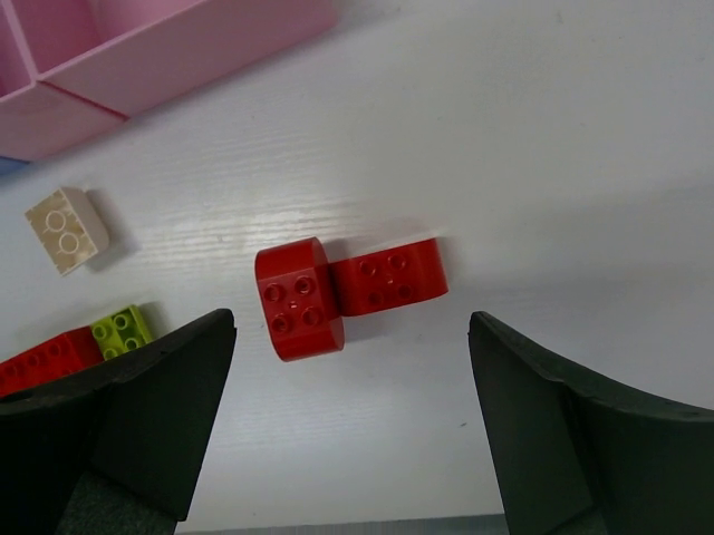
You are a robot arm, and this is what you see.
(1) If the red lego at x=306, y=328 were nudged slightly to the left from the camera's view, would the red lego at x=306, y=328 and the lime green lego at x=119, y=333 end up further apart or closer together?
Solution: closer together
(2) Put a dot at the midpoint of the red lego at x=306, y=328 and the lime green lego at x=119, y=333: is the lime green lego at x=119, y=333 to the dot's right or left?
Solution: left
